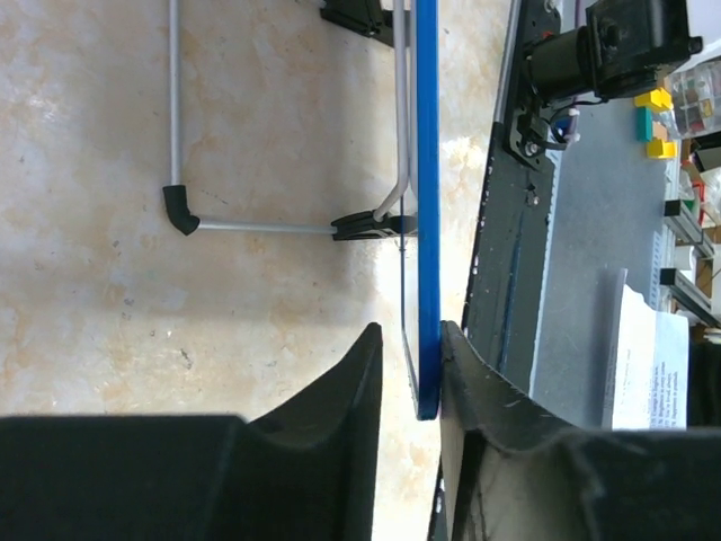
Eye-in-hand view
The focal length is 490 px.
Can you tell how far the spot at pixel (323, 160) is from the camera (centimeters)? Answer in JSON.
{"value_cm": 32.4}

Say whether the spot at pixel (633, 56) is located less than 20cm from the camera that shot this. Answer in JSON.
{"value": false}

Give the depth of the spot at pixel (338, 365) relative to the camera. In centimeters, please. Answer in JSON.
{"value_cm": 10.7}

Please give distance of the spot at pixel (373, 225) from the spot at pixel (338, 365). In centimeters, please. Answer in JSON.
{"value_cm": 20.6}

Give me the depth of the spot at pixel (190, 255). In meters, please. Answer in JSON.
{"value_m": 0.266}

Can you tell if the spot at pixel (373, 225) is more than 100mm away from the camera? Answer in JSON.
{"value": true}

